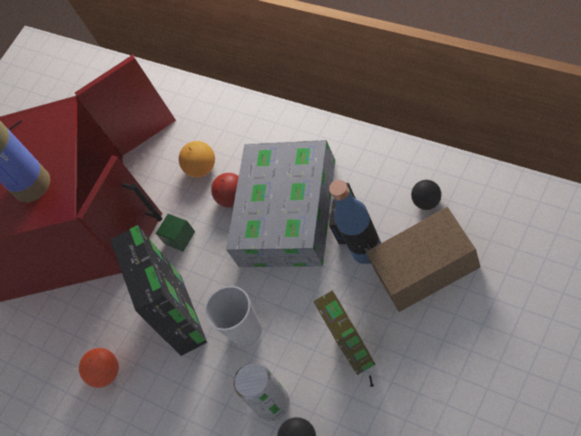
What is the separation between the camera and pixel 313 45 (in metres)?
2.139

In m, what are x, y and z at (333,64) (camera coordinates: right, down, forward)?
(0.094, -0.336, 2.166)

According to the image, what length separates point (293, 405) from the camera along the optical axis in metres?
1.748

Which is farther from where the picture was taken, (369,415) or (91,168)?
(91,168)

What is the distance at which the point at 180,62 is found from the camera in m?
2.538

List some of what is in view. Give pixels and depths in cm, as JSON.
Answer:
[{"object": "ball", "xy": [426, 194], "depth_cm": 181.8}]

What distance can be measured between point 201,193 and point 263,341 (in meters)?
0.370

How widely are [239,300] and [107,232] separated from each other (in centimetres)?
28.9

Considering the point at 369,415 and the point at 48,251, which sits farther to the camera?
the point at 48,251

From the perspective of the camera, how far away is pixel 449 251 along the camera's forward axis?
68.05 inches

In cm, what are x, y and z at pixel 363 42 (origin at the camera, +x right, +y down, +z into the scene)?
(14.9, -35.9, 202.8)

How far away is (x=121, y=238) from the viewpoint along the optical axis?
5.783 ft

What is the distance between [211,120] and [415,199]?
0.517m

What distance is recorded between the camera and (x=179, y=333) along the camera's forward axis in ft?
5.882

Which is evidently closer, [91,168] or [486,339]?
[486,339]

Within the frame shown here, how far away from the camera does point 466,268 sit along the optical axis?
175.5 cm

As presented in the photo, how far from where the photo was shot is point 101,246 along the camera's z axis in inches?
74.54

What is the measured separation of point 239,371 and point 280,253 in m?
0.265
